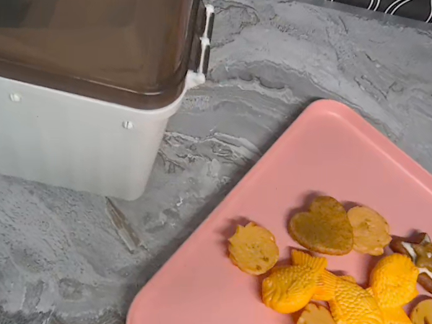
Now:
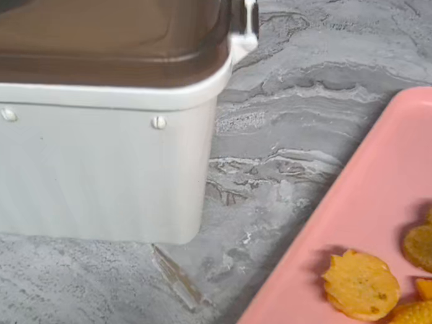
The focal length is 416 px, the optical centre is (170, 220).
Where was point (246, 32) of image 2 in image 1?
[198, 71]
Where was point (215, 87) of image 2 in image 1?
[172, 110]
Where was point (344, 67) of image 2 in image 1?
[279, 67]
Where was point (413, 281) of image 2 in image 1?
[289, 250]
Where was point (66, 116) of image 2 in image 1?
[60, 108]
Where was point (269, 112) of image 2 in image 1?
[213, 98]
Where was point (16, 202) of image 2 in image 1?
[1, 150]
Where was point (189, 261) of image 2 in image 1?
[133, 213]
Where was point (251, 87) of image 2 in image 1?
hidden
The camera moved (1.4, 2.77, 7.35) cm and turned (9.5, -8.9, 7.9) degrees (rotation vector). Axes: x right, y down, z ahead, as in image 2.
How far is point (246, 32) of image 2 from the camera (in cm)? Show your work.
In image 1: (198, 71)
Lens distortion: small, but non-square pixels can throw off triangulation
Depth ≈ 16.4 cm
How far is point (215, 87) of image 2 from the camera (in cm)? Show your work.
In image 1: (172, 110)
Lens distortion: small, but non-square pixels can throw off triangulation
Depth ≈ 15.4 cm
